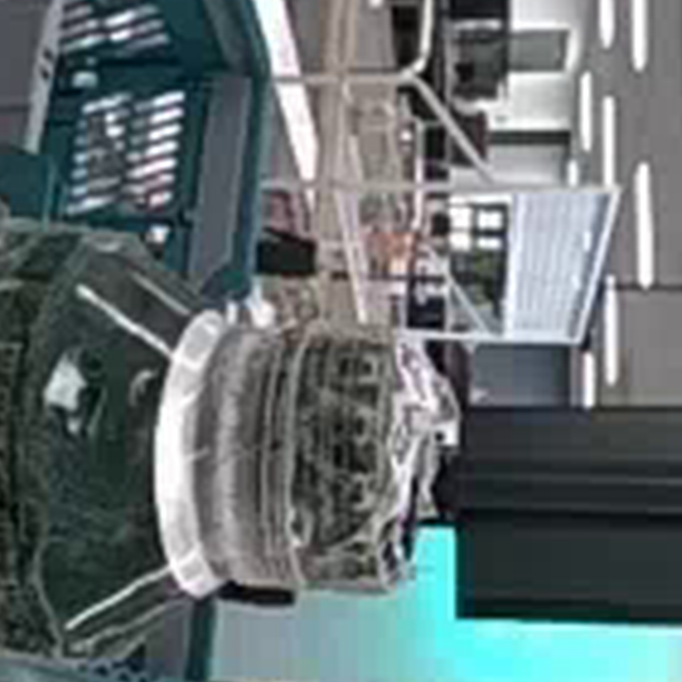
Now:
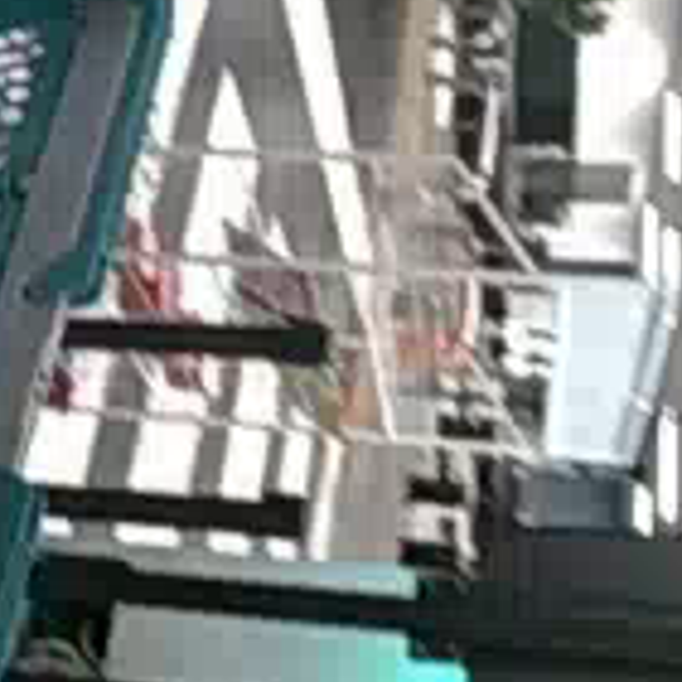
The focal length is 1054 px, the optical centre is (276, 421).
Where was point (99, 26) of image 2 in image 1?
[225, 95]
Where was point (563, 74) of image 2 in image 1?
out of view
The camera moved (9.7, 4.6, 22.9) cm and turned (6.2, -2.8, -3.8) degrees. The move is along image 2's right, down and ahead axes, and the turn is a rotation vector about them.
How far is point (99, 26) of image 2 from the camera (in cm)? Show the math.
In image 1: (225, 95)
Lens distortion: small
With the camera's turn undone = (225, 95) rotated by (-6.2, 2.8, 3.8) degrees = (295, 216)
Parallax in x = 295 − 99 = 196 px
Pixels from centre = 295 − 276 = 19 px
Depth = (focal length × move right − pixels from centre × move ahead) ÷ parallax = (1054 × 9.7 − 19 × 22.9) ÷ 196 = (10223.8 − 435.1) ÷ 196 = 9788.7 ÷ 196 = 49.9 cm
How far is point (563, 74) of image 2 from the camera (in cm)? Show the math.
In image 1: out of view, so can't triangulate
Depth ≈ 1024.3 cm
